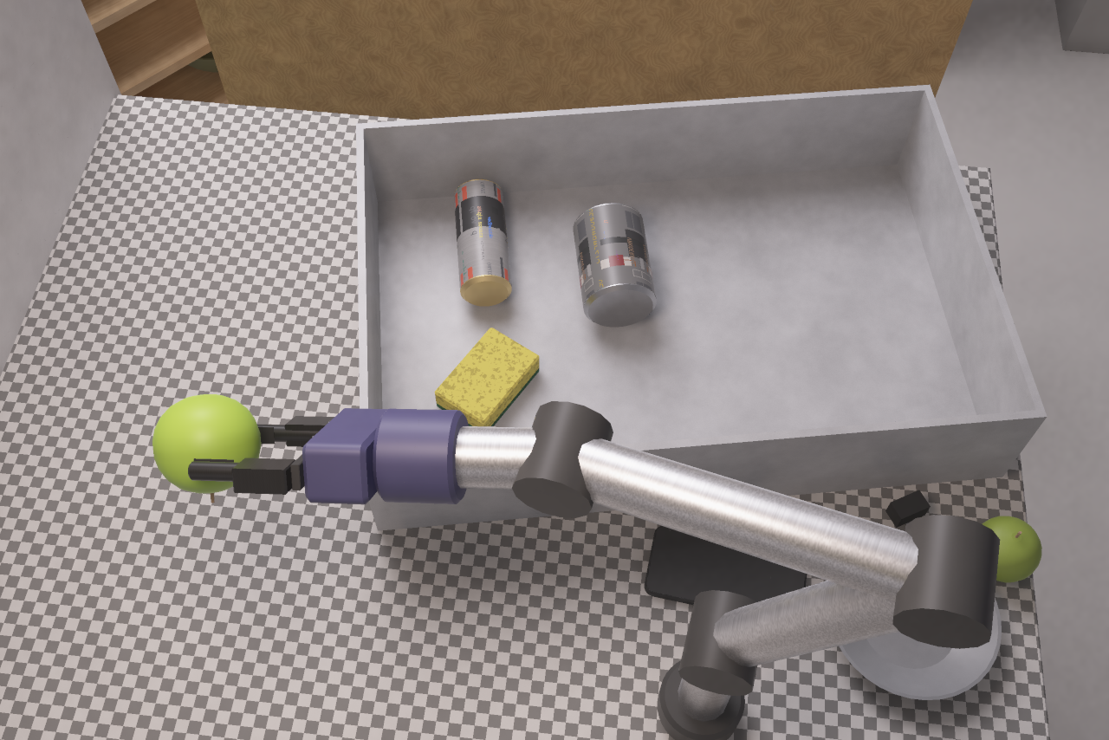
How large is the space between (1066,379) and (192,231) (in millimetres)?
1480

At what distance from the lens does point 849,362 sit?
3.985 ft

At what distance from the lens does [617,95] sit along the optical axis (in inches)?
68.79

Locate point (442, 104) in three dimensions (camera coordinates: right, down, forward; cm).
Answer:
(-16.9, -40.0, 180.2)

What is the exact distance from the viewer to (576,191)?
4.361ft

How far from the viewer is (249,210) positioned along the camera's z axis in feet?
4.320

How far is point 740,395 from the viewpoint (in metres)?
1.194

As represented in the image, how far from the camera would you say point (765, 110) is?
1.254 metres

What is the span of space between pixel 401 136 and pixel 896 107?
52.3 centimetres

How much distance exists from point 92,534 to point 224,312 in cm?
26.5

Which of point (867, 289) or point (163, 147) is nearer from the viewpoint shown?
point (867, 289)

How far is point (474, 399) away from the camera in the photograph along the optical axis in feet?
3.800

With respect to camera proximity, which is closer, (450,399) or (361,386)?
(361,386)

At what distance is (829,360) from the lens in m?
1.216

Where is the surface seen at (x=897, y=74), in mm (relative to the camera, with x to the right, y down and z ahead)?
(474, -409, 1654)

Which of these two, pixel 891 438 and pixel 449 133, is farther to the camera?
pixel 449 133

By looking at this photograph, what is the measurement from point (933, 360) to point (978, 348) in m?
0.058

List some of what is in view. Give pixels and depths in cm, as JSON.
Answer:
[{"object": "can", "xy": [613, 265], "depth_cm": 118.6}, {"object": "block", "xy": [907, 509], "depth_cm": 111.2}]
